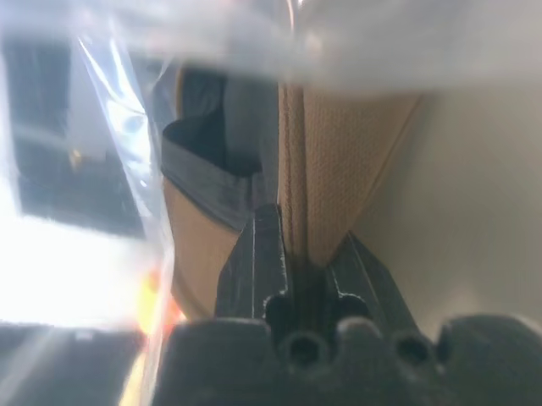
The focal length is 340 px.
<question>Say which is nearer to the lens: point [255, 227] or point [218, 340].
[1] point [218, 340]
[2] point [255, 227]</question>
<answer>1</answer>
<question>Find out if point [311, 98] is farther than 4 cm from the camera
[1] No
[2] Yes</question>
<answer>2</answer>
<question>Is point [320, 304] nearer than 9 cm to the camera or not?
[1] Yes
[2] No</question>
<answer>1</answer>
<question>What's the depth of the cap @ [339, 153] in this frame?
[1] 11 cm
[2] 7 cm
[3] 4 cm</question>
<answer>2</answer>
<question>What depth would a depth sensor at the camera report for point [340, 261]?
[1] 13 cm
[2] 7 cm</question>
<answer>2</answer>
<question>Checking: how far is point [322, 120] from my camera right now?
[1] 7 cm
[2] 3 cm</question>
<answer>1</answer>
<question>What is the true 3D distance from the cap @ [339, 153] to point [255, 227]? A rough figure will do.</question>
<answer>2 cm</answer>
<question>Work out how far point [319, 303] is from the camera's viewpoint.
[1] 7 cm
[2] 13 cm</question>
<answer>1</answer>
